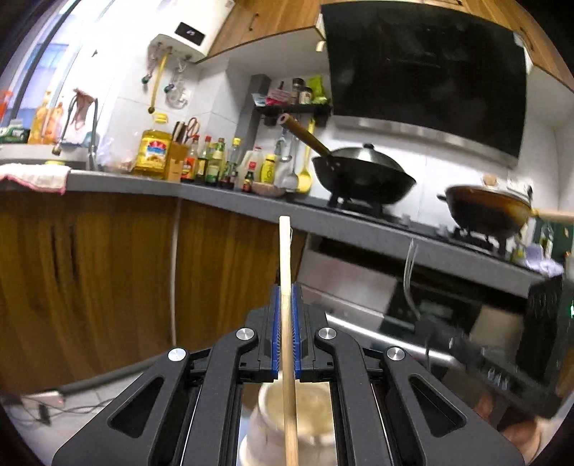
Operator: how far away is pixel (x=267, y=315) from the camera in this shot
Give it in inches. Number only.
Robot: 3.6
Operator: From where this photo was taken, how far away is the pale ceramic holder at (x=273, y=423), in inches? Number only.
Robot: 4.7
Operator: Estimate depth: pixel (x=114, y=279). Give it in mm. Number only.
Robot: 516
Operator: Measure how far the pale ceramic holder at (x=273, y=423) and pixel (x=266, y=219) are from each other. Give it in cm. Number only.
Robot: 38.9
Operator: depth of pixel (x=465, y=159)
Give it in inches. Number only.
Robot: 26.5
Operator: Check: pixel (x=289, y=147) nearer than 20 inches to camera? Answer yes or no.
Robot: No
